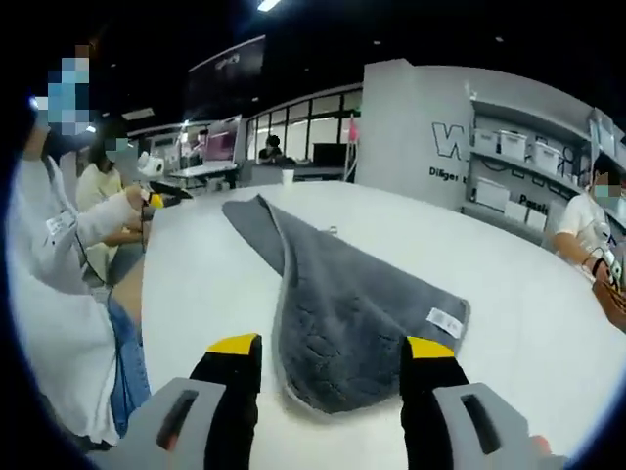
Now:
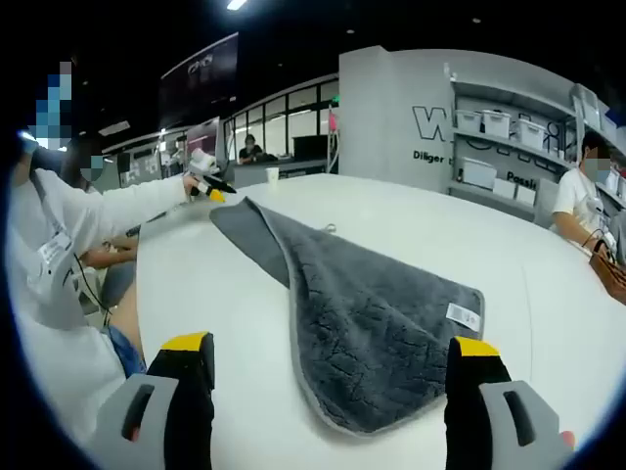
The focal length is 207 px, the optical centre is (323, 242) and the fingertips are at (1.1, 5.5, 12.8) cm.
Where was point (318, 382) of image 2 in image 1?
[289, 359]
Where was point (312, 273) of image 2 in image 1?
[304, 265]
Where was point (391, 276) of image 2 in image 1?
[380, 277]
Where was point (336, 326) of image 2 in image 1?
[317, 312]
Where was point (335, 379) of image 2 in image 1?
[305, 358]
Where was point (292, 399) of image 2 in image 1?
[264, 373]
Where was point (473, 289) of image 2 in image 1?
[461, 298]
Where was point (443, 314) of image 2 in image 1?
[424, 317]
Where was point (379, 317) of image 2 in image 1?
[358, 309]
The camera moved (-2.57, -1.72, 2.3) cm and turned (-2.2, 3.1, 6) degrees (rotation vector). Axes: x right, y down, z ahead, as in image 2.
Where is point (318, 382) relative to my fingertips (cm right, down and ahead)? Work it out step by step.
Match in image 1: (289, 359)
Lens distortion: too large to triangulate
Depth ≈ 15.7 cm
Right of the camera ≈ -0.5 cm
Down from the camera ≈ 12.6 cm
From the fingertips = (right, down, depth) - fingertips = (-0.5, 12.6, 15.7) - (1.1, 5.5, 12.8) = (-1.6, 7.1, 2.9) cm
Would closing now pinch that exact spot? no
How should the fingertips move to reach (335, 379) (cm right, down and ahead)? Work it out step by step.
Match in image 1: (305, 358)
Lens distortion: too large to triangulate
Depth ≈ 15.7 cm
Right of the camera ≈ 1.0 cm
Down from the camera ≈ 12.3 cm
From the fingertips = (right, down, depth) - fingertips = (1.0, 12.3, 15.7) - (1.1, 5.5, 12.8) = (-0.1, 6.8, 2.9) cm
Would closing now pinch that exact spot? no
